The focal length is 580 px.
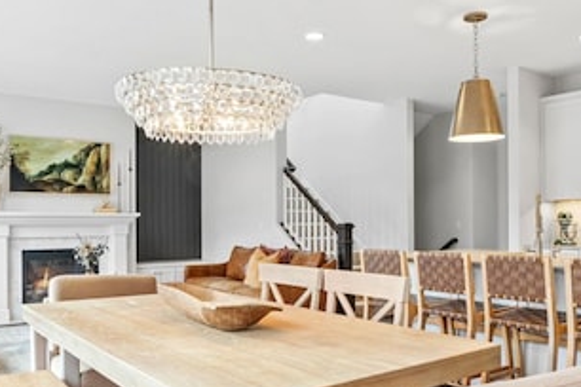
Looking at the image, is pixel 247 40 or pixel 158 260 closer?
pixel 247 40

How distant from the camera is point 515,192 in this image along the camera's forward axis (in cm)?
546

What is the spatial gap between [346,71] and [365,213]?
2276 mm

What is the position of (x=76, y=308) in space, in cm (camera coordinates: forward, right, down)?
(265, -97, 53)

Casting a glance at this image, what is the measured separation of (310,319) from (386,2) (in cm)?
240

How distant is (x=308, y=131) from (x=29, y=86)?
4.24m

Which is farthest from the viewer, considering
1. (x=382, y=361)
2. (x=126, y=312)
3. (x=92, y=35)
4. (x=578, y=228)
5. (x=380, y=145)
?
(x=380, y=145)

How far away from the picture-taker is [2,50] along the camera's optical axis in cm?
495

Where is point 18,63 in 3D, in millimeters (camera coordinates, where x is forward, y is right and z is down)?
(5370, -2473, -1177)

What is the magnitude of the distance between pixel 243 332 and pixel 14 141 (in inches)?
221

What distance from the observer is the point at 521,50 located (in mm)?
4894

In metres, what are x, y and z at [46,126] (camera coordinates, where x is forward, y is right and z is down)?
(6.88, -2.85, -0.78)

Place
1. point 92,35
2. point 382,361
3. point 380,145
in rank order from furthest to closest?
point 380,145
point 92,35
point 382,361

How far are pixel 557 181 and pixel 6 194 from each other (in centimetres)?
593

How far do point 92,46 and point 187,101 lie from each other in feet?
8.98

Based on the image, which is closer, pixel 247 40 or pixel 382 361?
pixel 382 361

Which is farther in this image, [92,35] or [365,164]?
[365,164]

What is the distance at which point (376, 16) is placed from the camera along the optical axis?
4.09 metres

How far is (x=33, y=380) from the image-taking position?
2.40m

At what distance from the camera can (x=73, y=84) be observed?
6168mm

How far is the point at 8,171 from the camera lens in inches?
262

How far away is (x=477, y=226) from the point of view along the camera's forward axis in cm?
732

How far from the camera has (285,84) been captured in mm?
2638
